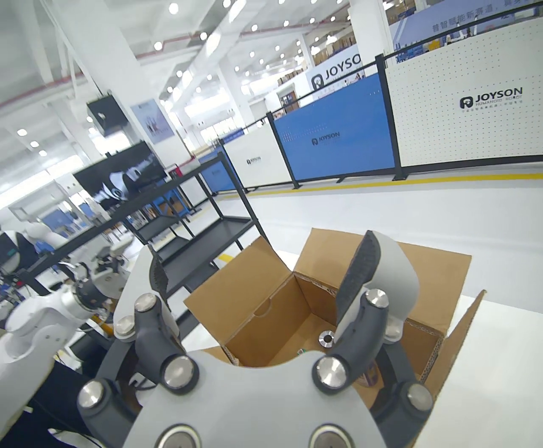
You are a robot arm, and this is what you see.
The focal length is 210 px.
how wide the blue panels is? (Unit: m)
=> 1.0 m
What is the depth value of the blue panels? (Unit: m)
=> 2.4 m
